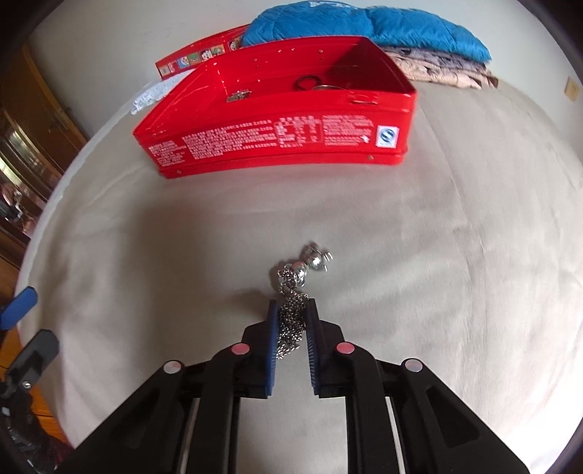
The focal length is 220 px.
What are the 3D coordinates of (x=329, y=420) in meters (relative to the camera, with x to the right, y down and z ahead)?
(0.021, 0.096, 0.096)

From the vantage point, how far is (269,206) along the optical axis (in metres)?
0.165

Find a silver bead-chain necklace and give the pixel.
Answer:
[292,310]

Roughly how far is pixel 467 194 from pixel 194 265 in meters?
0.226

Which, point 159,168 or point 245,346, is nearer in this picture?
point 245,346

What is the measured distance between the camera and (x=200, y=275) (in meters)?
0.149

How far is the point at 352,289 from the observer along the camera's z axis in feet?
0.419

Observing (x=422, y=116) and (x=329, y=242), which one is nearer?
(x=329, y=242)

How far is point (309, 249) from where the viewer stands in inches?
5.62

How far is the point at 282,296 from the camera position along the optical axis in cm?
13.3

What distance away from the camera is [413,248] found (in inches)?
5.17

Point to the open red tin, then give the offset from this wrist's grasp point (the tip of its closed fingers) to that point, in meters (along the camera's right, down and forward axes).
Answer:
[284,142], offset (-0.006, -0.119, 0.031)

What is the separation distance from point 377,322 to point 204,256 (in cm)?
12.5

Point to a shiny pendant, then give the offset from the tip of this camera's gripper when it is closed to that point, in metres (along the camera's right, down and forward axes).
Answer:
[317,257], offset (0.015, -0.031, 0.009)

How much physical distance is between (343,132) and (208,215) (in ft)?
0.404

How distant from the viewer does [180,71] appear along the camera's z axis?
0.372 metres

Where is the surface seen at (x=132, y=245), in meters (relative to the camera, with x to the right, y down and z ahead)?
(-0.151, -0.003, 0.175)

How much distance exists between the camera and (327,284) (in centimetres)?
13.2

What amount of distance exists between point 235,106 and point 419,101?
23.5 centimetres

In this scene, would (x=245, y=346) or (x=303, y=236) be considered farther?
(x=303, y=236)
